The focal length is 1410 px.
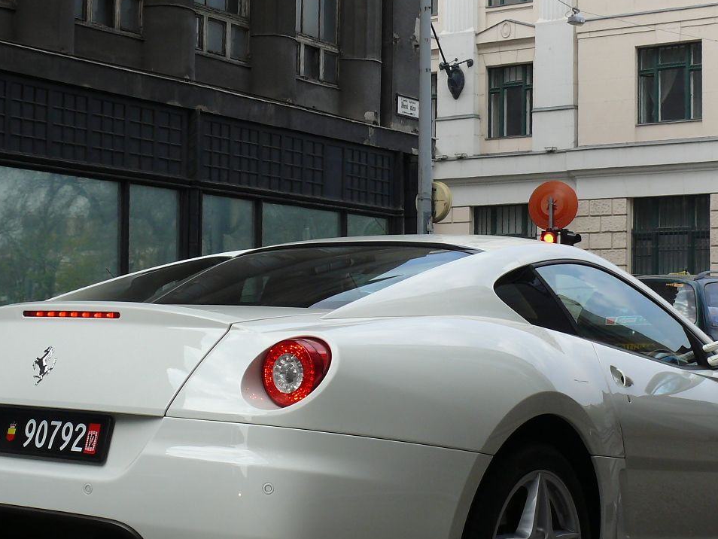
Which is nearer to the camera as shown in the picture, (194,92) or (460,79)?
(194,92)

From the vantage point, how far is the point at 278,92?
19.8 m

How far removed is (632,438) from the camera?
180 inches

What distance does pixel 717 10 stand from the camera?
35892mm

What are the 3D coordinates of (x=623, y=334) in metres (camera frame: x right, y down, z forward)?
(0.93, 0.23, 4.94)

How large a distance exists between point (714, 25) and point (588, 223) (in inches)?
234

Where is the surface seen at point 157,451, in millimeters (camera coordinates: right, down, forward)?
(-512, 462, 3582)

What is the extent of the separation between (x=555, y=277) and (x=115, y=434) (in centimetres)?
175

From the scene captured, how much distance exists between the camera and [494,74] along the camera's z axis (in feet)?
132

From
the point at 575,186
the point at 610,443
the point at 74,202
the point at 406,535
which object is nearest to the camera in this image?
the point at 406,535

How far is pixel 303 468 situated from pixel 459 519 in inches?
20.3

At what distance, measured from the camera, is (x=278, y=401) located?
3537 millimetres

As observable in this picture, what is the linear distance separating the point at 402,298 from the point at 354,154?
17262mm

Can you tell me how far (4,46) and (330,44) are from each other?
21.0 feet

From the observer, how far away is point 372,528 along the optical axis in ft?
11.6

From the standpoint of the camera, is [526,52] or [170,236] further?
[526,52]

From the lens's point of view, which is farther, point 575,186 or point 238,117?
point 575,186

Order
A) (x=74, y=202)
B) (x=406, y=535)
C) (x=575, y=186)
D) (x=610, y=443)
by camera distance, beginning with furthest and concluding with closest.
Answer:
1. (x=575, y=186)
2. (x=74, y=202)
3. (x=610, y=443)
4. (x=406, y=535)

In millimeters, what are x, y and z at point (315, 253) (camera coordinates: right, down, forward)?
(-147, -55, 4784)

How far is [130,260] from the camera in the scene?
704 inches

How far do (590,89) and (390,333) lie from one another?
3489 centimetres

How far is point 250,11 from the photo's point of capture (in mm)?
19950

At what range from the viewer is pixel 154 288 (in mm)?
4613
